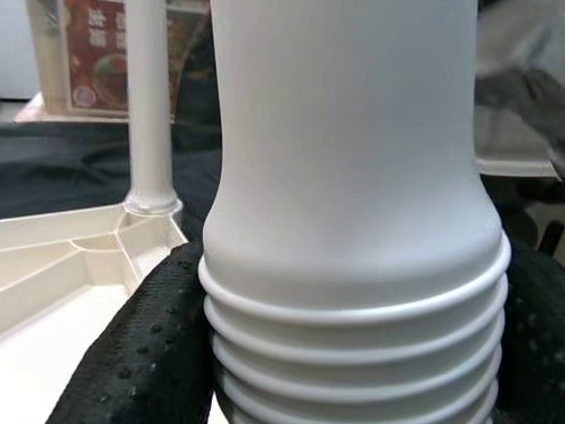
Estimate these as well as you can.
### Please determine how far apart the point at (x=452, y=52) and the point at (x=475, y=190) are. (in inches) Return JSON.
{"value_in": 0.8}

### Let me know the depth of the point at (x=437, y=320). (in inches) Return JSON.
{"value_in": 2.3}

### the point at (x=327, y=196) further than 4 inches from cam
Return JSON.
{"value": false}

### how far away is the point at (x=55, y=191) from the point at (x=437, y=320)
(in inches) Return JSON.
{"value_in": 21.0}

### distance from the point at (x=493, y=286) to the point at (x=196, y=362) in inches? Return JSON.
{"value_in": 1.8}

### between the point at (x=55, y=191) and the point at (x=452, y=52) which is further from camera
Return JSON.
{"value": "point at (x=55, y=191)"}

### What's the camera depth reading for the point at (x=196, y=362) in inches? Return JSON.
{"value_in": 2.7}

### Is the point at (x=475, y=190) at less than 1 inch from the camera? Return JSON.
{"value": false}

